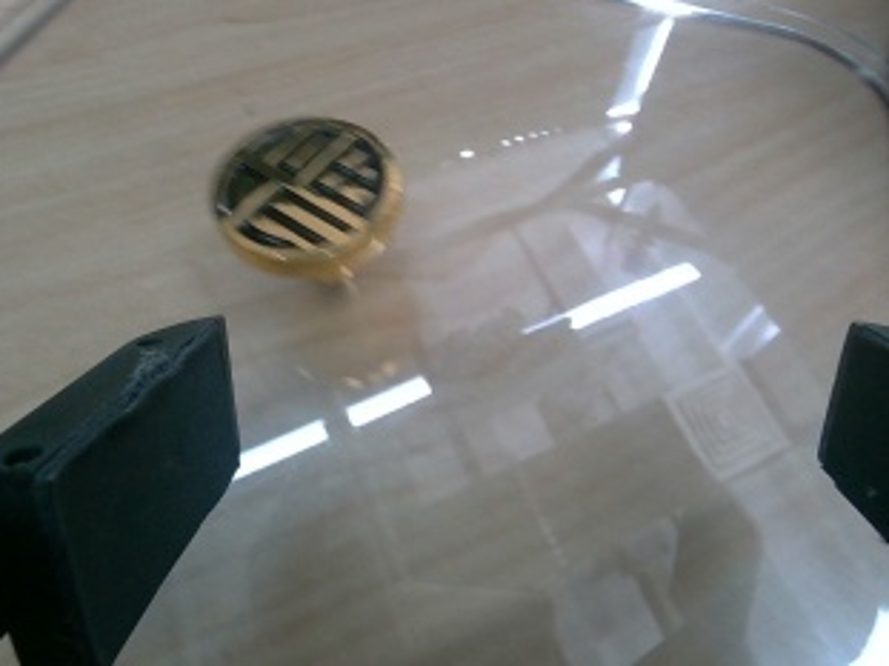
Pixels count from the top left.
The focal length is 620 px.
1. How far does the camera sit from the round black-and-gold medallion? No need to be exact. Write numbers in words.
Four inches
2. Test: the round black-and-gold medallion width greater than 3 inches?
No
